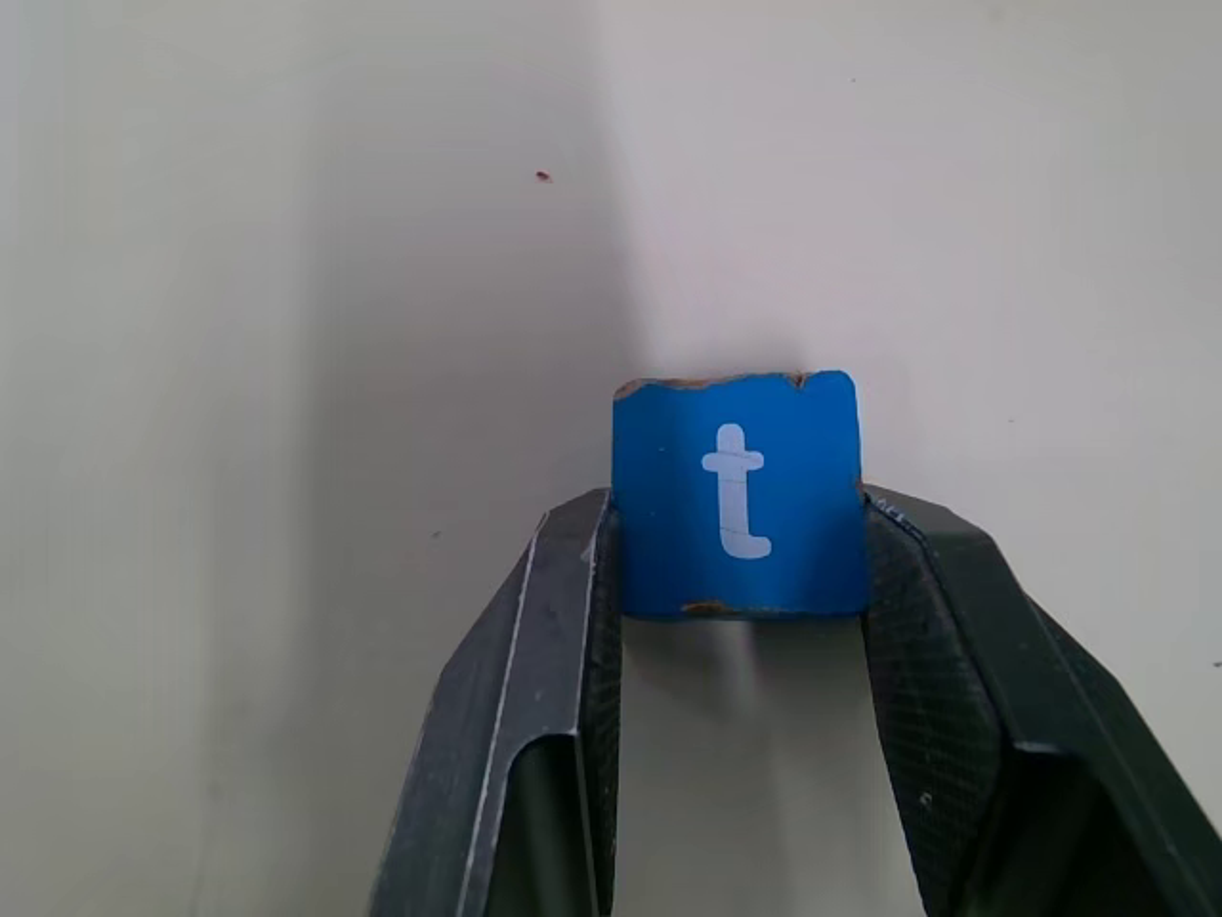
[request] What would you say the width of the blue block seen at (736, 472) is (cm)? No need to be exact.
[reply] 3 cm
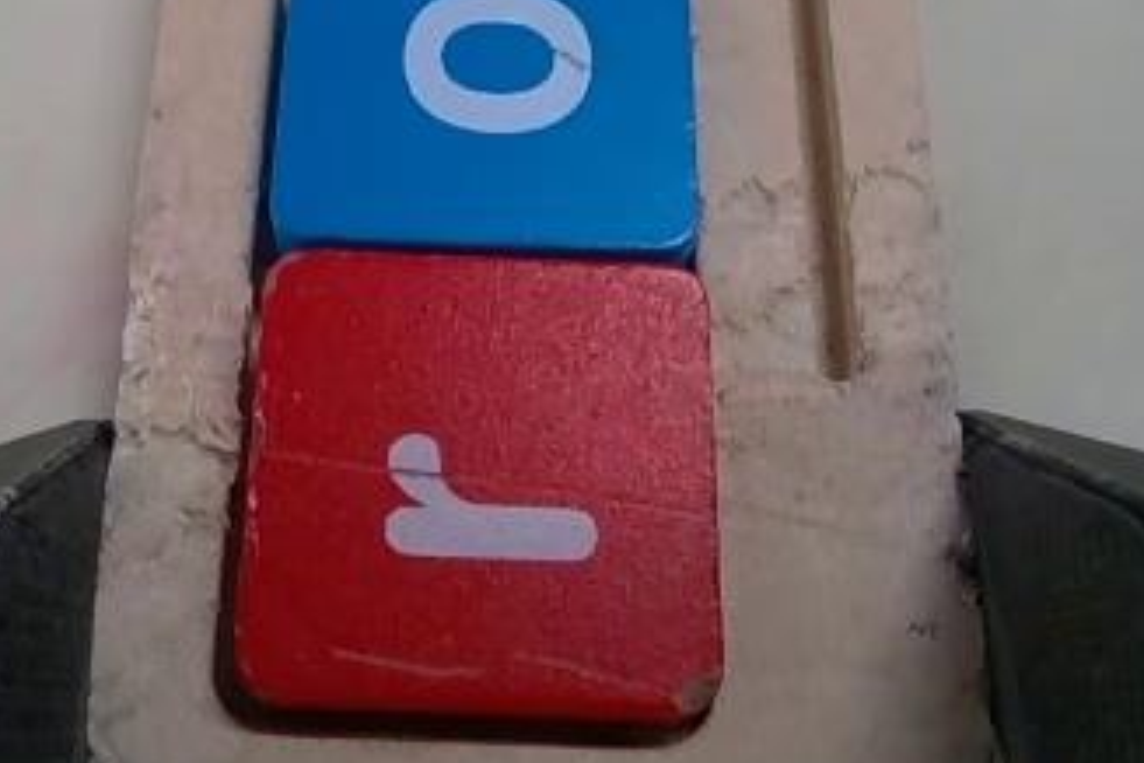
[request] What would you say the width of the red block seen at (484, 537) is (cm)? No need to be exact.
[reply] 3 cm
